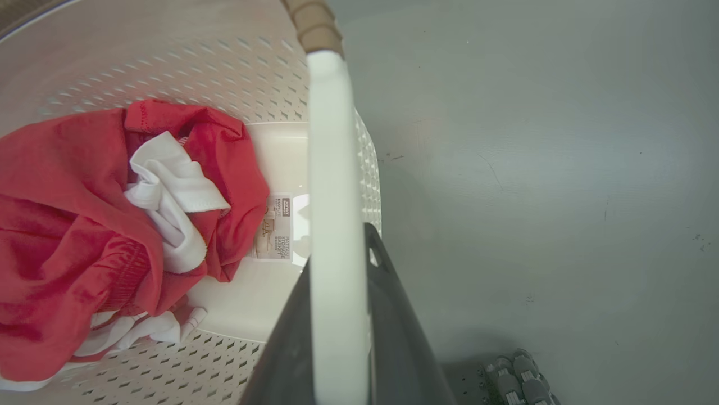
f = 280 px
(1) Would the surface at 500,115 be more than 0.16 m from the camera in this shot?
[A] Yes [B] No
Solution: [A]
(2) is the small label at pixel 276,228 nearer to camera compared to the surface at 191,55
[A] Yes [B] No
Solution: [B]
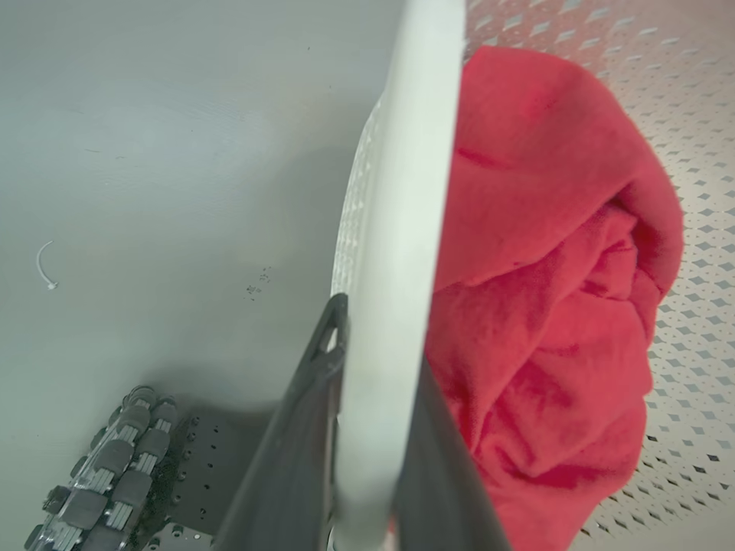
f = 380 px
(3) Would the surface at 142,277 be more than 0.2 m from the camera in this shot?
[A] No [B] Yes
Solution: [B]
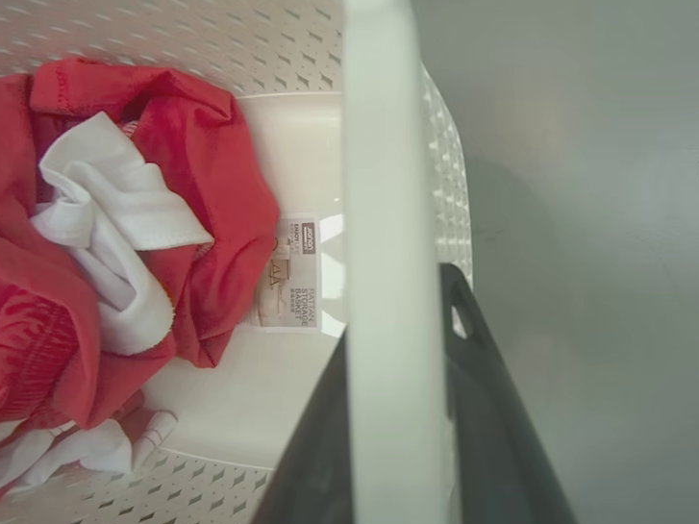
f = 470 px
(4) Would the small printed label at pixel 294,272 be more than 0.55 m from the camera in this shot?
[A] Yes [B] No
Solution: [B]
